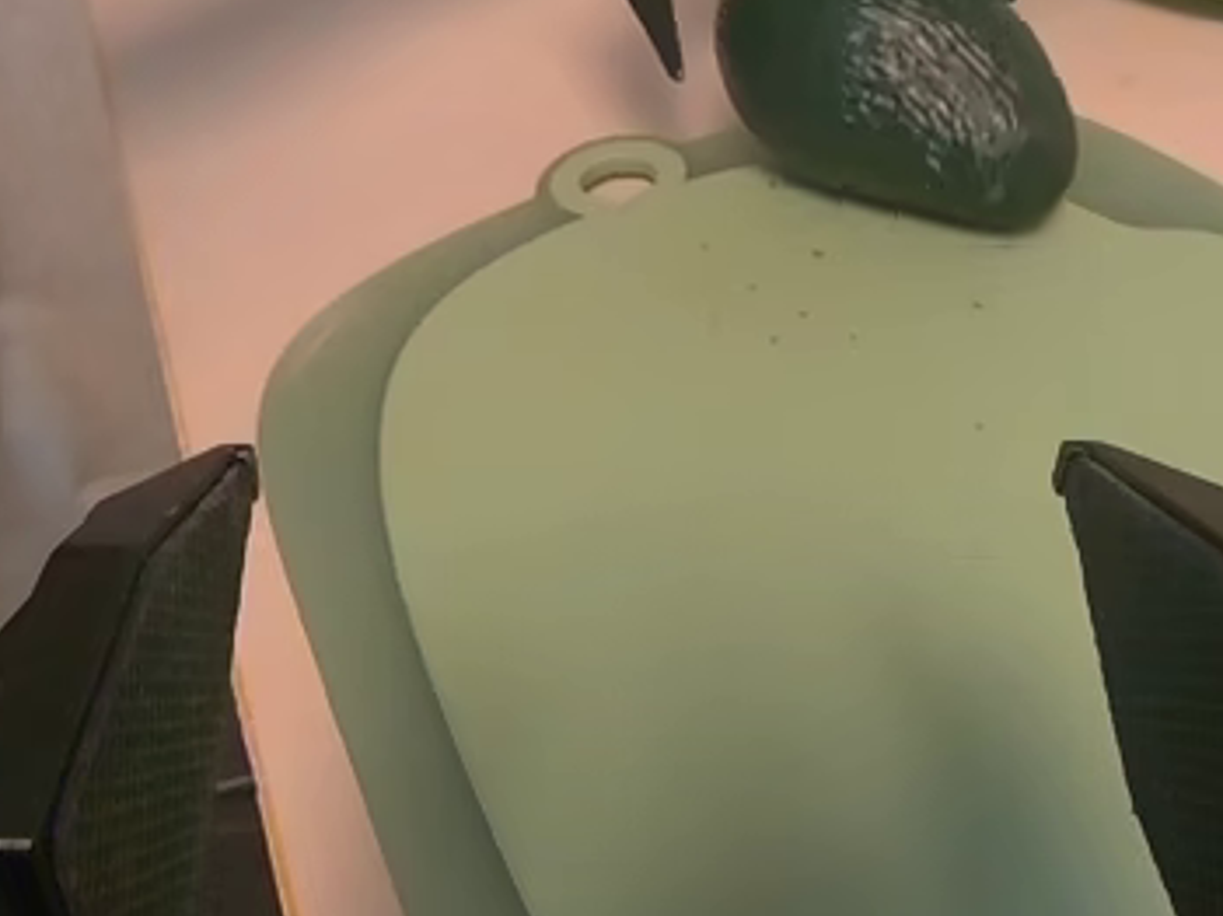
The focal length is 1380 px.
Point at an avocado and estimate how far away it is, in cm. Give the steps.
Position in the image: (892, 82)
Edges: (721, 10), (1075, 128)
Size in the image = √((1075 - 721)² + (128 - 10)²) = 373 px
Physical size ≈ 8.8 cm
Depth = focal length × physical size / size in the image = 1380 × 8.8 / 373 = 32.6 cm
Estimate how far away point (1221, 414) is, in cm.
25.5
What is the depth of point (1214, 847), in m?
0.096
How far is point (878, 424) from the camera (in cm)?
27.2
